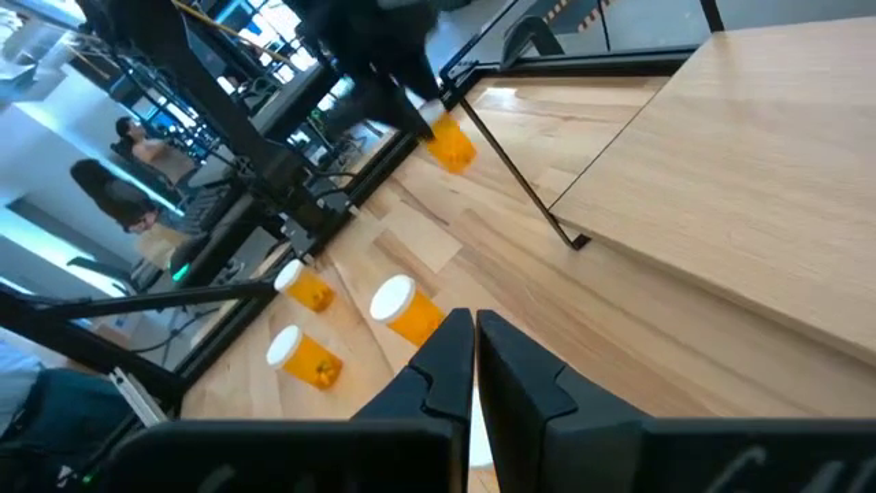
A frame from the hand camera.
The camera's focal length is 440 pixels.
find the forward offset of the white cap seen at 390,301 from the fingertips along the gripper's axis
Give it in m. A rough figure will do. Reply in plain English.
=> Looks like 0.23 m.
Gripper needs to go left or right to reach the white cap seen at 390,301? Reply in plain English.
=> It's left for the white cap seen at 390,301.
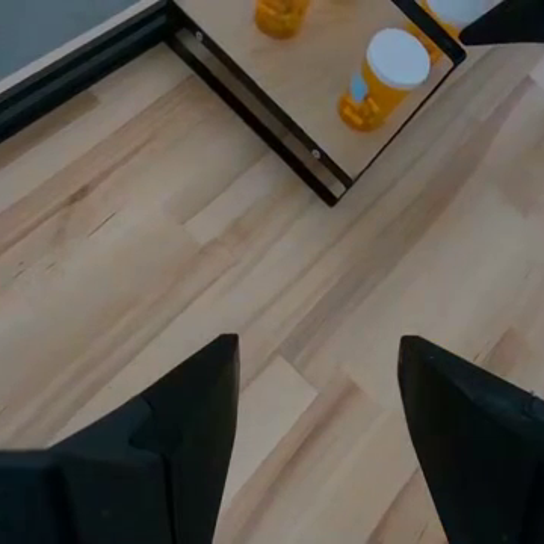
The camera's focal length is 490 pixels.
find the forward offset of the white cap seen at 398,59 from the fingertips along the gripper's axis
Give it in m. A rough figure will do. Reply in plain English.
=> Looks like 0.26 m.
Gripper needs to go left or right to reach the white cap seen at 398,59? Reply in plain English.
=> It's right for the white cap seen at 398,59.
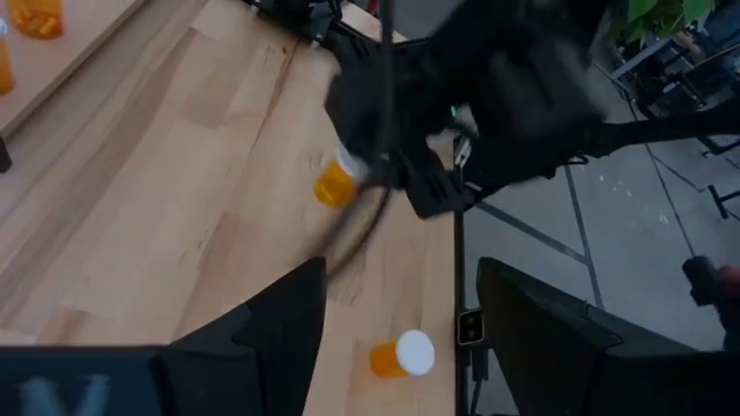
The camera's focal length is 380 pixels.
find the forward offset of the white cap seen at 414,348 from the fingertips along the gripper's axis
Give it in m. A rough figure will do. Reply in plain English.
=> Looks like 0.23 m.
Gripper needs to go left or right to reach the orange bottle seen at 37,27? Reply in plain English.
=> It's left for the orange bottle seen at 37,27.
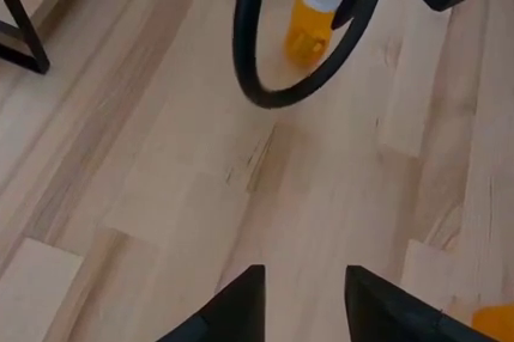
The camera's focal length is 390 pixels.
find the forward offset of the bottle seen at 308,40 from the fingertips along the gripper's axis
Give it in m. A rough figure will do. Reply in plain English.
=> Looks like 0.27 m.
